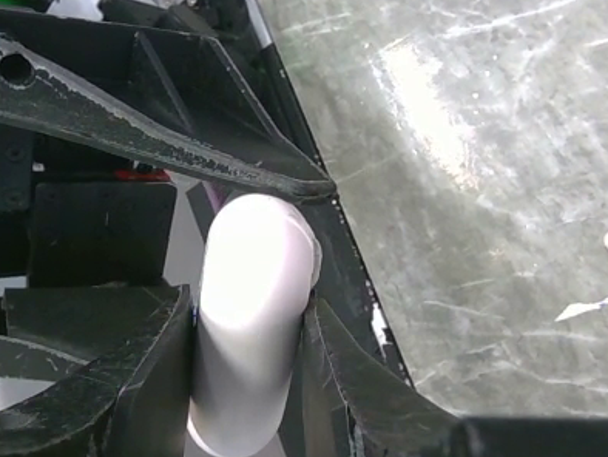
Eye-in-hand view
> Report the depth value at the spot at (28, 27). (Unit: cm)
16.0 cm
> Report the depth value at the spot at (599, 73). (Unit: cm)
36.6 cm
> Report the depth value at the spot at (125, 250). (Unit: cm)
21.4 cm
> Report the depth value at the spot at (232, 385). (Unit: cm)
13.4 cm
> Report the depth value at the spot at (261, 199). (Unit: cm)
13.5 cm
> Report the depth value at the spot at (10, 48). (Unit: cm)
14.1 cm
